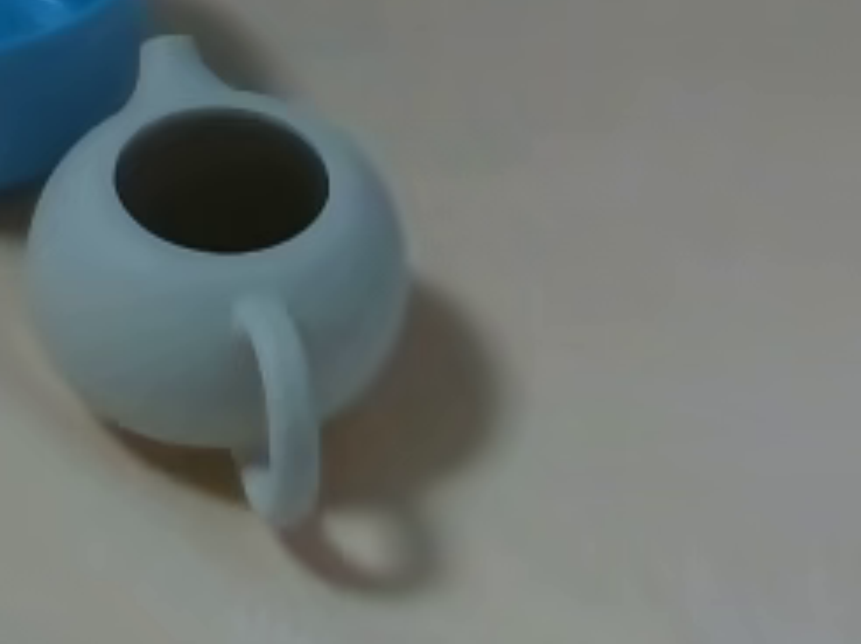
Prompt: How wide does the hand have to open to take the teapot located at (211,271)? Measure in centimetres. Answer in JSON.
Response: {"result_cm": 8.6}

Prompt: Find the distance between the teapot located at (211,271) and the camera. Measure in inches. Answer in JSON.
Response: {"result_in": 18.0}

